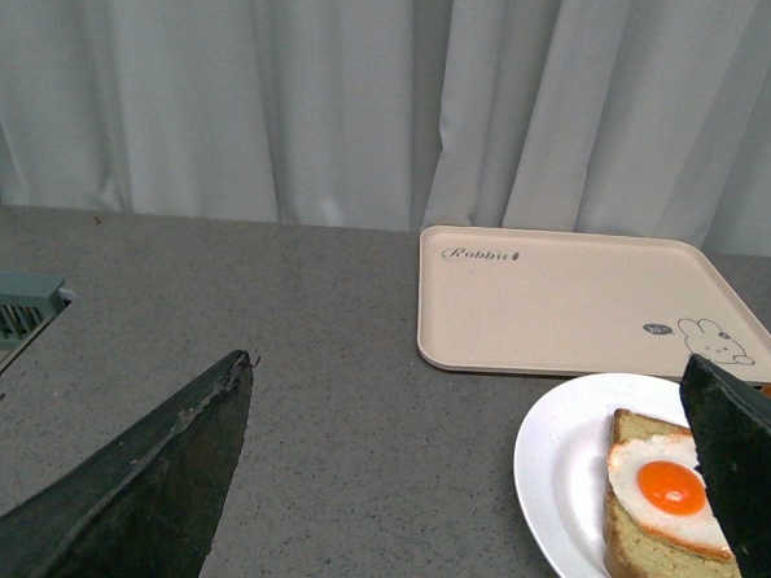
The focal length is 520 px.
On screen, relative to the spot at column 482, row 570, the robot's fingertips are higher.
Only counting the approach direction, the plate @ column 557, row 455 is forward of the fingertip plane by 0.196 metres.
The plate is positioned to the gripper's right.
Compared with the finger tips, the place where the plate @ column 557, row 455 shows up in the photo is lower.
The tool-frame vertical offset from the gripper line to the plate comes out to 0.250 metres down.
